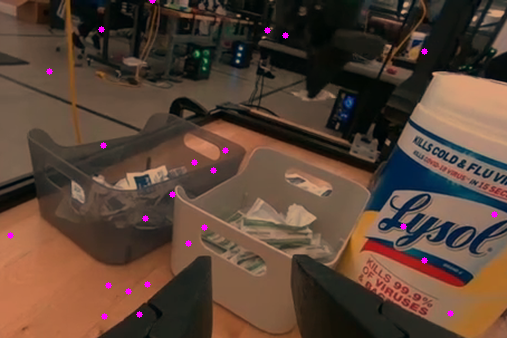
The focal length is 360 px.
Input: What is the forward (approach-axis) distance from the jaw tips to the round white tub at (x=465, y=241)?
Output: Approx. 8.4 cm
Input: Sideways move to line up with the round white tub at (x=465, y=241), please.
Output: 12.8 cm right
